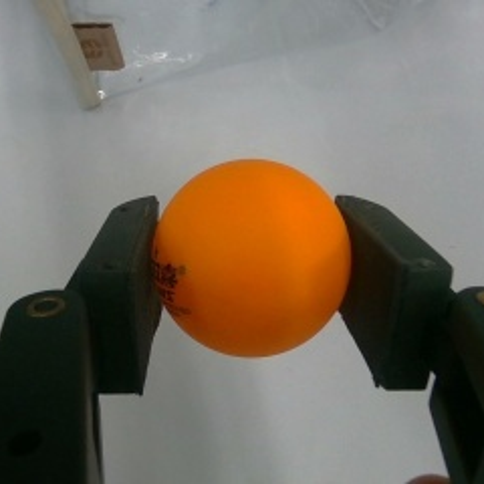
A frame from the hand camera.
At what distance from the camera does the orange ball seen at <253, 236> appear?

Roughly 0.085 m from the viewpoint.

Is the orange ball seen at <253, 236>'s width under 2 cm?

Nope.

